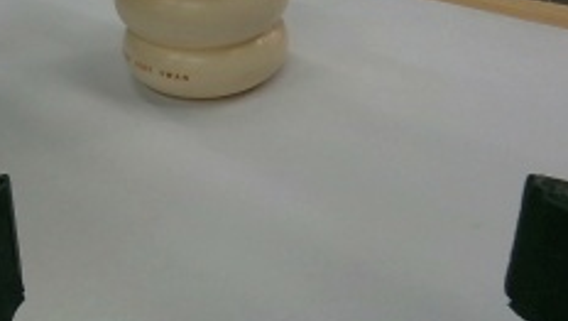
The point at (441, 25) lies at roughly 39.7 centimeters from the camera.
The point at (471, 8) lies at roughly 42.4 centimeters from the camera.
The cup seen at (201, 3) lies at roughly 27.4 centimeters from the camera.
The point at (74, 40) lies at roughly 37.2 centimeters from the camera.
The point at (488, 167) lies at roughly 27.2 centimeters from the camera.
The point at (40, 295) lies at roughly 19.9 centimeters from the camera.
